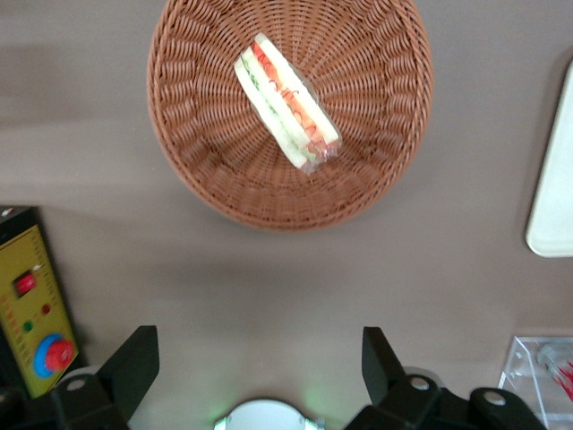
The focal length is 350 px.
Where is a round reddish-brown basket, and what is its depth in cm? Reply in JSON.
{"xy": [206, 170], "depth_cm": 41.3}
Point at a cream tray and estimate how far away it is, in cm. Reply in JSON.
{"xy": [555, 179], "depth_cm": 43.8}
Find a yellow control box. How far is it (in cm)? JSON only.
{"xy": [35, 305], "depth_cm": 46.5}
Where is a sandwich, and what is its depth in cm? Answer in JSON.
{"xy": [286, 102], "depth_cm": 32.0}
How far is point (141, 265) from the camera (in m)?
0.508
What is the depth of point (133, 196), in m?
0.464
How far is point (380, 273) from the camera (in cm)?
50.2
